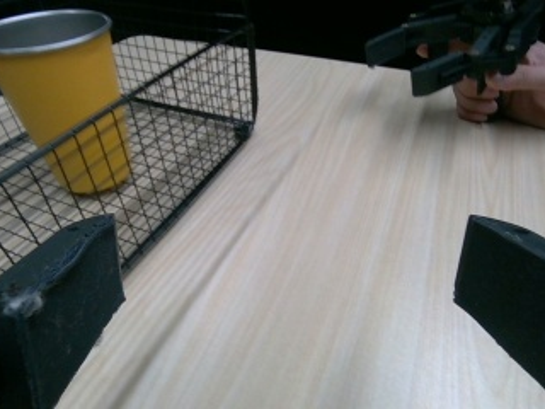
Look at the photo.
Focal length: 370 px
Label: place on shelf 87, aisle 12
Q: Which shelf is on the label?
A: Shelf 87
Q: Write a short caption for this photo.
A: A yellow cup sits in a black wire basket on a light wooden table, with gripper fingers in the foreground.
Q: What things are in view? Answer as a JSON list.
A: ["yellow cup", "black wire basket", "wooden table", "black gripper fingers", "hand", "black gripper device"]
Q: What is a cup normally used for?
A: Holding drinks
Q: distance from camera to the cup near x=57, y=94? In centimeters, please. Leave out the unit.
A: 21.9
